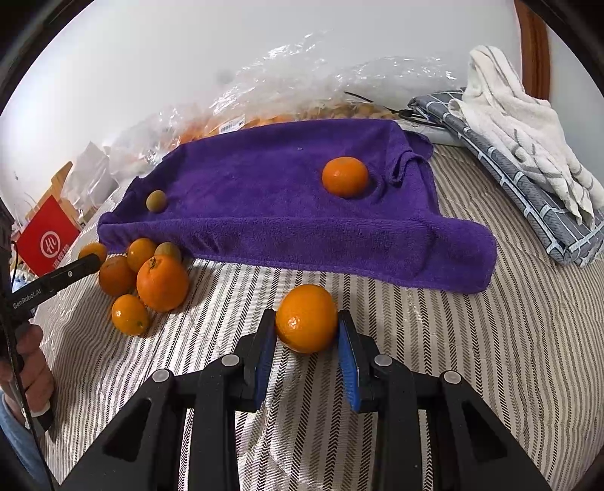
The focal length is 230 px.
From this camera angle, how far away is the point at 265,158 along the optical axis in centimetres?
27.6

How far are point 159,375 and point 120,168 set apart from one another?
0.535 metres

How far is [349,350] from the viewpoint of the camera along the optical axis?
0.281 feet

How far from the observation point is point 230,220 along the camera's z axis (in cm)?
14.4

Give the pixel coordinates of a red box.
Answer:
(45, 234)

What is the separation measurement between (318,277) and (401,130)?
19.3 cm

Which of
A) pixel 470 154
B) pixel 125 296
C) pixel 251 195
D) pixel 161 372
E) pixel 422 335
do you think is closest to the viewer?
pixel 161 372

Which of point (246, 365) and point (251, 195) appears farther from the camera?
point (251, 195)

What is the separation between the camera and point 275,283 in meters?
0.154

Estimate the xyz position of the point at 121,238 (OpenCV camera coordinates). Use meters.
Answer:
(-0.198, -0.020, 0.190)

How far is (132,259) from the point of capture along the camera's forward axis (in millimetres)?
160

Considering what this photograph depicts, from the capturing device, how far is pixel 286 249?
0.148 meters

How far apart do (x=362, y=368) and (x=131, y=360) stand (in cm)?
16.2

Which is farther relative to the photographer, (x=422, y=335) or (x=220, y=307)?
(x=220, y=307)

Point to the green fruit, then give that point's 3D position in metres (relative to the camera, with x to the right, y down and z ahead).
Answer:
(156, 201), at (-0.179, -0.067, 0.229)

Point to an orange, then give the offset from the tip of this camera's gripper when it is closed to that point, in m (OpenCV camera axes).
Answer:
(344, 176), offset (0.029, -0.101, 0.047)

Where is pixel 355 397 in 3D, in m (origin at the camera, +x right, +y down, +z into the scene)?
(0.016, 0.047, 0.067)

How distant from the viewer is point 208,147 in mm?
305

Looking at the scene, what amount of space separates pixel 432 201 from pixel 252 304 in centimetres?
13.8

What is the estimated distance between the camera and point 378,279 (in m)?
0.142
